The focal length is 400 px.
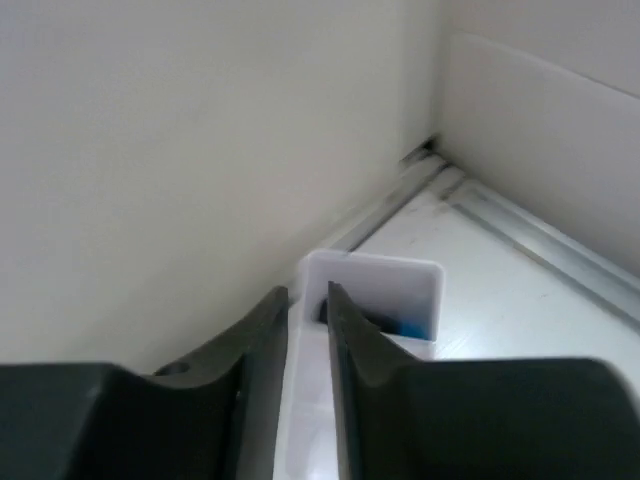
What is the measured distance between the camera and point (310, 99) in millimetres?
302

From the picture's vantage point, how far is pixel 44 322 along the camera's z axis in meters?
0.26

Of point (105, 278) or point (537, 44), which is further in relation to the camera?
point (537, 44)

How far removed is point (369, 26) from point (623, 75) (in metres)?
0.19

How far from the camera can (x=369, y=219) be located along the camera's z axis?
466 mm

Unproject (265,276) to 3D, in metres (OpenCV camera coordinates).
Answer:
(-0.058, 0.034, 0.407)

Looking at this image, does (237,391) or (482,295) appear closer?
(237,391)

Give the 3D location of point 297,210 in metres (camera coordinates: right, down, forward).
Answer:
(-0.023, -0.031, 0.378)

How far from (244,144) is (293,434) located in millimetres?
208

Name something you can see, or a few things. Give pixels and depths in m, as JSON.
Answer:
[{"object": "box", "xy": [375, 285], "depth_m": 0.302}]

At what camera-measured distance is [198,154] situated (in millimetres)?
262

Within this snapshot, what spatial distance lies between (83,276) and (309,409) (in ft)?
0.57

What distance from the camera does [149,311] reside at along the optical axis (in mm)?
320

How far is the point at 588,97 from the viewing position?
0.32 meters

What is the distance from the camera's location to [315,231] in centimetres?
42.1

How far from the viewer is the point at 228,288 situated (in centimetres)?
37.6

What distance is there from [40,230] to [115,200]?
0.139ft

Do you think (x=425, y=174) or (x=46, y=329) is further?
(x=425, y=174)
